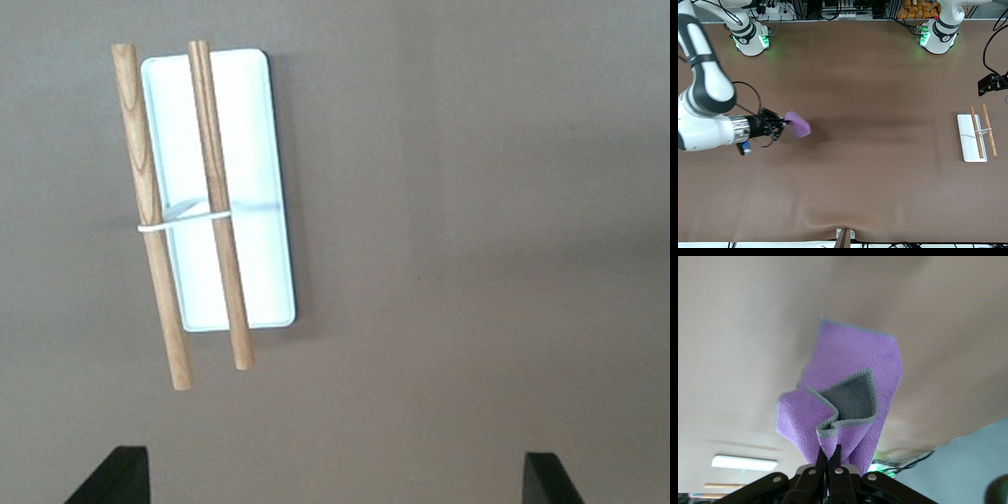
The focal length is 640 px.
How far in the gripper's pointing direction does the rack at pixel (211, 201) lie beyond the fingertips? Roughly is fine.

29 cm

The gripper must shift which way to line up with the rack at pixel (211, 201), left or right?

Left

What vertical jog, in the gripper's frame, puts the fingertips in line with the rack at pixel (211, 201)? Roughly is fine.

7 cm up

